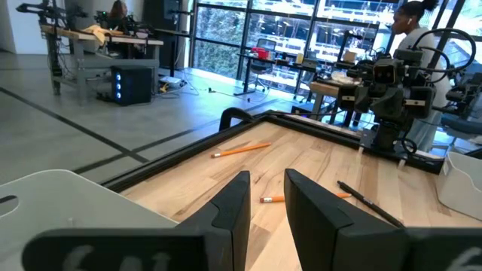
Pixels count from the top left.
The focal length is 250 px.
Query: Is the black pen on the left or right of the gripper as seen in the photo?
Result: right
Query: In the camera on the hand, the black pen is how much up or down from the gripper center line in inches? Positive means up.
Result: -7.9
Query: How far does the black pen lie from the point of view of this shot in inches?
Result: 19.1
